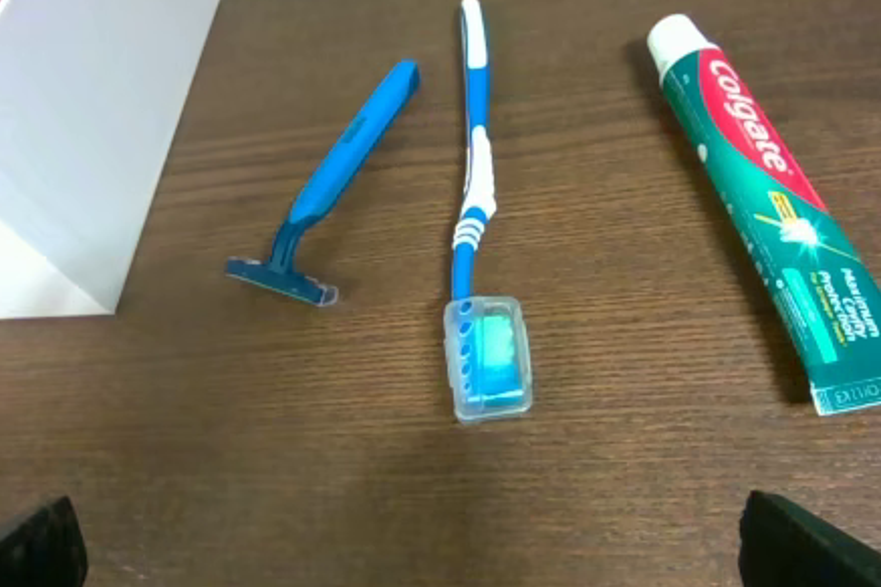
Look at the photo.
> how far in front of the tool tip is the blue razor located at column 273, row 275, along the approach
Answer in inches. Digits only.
5.6
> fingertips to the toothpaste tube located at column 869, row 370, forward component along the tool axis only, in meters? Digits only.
0.073
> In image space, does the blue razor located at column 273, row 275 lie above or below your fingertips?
above
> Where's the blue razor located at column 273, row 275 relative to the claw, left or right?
left
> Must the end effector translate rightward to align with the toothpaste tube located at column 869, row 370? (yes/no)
yes
